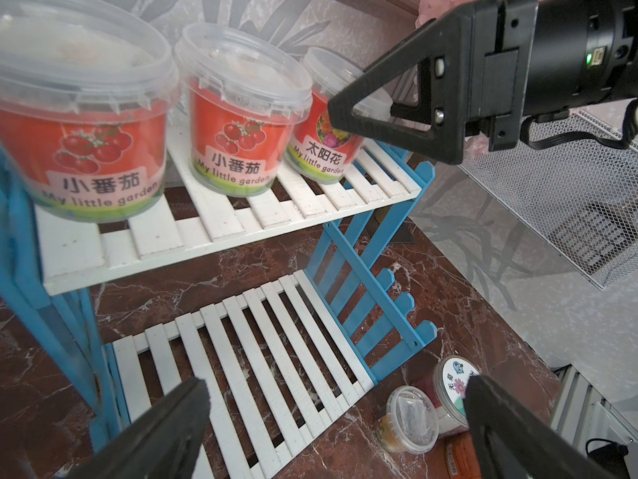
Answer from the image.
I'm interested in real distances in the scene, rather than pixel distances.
Quick check: how far is the spot at x=174, y=238 from the spot at x=496, y=388? Round it. Don't use digits.
fifteen centimetres
hey which is further back, the spot at x=621, y=224 or the spot at x=174, y=238
the spot at x=621, y=224
How far away from the viewer does the spot at x=318, y=294 sit? Round it. Don't use digits.
forty-six centimetres
whether the spot at x=17, y=290 is farther from the viewer than the spot at x=318, y=332
no
What's the depth to the spot at x=496, y=388? Round it. Don't use digits.
eight centimetres
I'm checking: the spot at x=196, y=70 further than 8.1 centimetres from the camera?
yes
